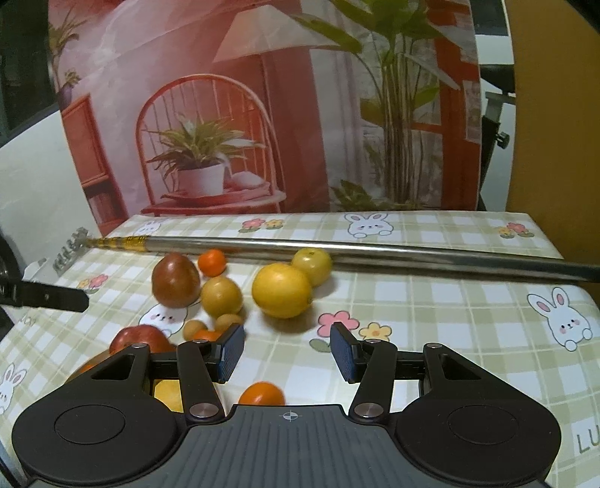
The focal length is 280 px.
Distance between the long metal rod located at (476, 263) and the large yellow fruit located at (282, 290) please
Roughly is fine.
0.23 m.
From this photo, how wide is the large yellow fruit located at (282, 290)? Roughly is fine.
0.06 m.
What's the spatial distance between the apple located at (146, 334) and the orange located at (263, 392)? Roughly is fine.
0.11 m.
